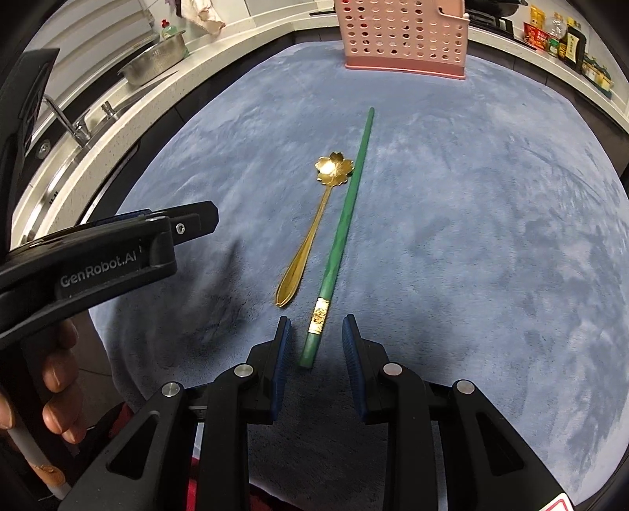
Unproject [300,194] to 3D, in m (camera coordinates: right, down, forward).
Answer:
(-0.011, -0.052, 0.178)

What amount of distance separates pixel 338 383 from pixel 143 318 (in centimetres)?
16.1

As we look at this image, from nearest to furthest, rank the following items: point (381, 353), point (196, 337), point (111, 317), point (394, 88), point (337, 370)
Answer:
point (381, 353)
point (337, 370)
point (196, 337)
point (111, 317)
point (394, 88)

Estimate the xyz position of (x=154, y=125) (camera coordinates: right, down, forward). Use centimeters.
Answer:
(-28.4, -24.4, 30.5)

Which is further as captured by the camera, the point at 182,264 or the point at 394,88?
the point at 394,88

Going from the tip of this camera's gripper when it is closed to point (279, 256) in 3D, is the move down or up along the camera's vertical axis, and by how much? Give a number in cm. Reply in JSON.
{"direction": "up", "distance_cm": 4.2}

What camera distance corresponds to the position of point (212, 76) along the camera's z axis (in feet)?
1.194

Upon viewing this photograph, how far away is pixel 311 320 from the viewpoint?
0.433 feet

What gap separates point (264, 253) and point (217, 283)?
0.040 metres

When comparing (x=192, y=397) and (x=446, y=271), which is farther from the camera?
(x=446, y=271)

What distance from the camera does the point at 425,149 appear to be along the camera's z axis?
0.176 metres

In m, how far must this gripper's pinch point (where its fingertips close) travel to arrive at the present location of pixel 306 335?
0.008

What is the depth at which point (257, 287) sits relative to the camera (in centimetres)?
15.2

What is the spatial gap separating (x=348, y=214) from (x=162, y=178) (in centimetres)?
23.6

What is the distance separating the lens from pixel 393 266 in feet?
0.458

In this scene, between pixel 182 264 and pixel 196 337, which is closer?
pixel 196 337

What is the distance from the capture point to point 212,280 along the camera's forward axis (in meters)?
0.162

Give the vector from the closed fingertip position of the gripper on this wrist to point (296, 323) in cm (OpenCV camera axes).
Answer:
(-1.2, -0.3, 0.7)

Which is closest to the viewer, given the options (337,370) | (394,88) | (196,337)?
(337,370)

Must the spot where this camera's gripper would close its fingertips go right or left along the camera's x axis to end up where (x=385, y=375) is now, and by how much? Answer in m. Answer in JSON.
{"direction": "right", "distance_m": 0.022}

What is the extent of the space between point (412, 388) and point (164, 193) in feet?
0.919

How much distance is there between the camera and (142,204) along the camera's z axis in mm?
230

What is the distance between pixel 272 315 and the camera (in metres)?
0.142

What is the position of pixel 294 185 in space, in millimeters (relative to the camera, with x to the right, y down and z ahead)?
(-17, -61, 183)

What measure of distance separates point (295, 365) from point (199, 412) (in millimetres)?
69

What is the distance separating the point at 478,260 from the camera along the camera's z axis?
12.9 cm
